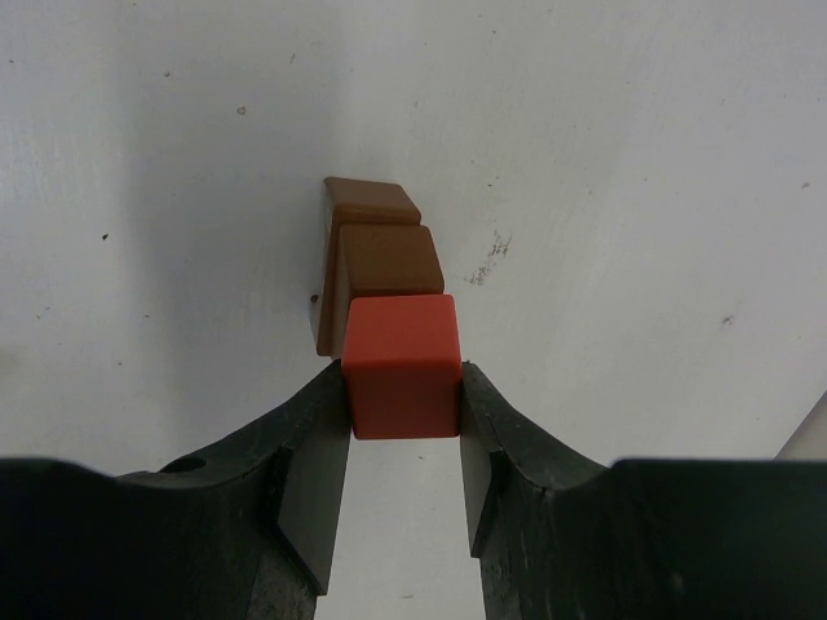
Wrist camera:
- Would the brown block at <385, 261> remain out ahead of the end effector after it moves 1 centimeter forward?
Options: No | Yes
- Yes
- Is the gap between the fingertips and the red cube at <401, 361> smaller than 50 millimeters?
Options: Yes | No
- Yes
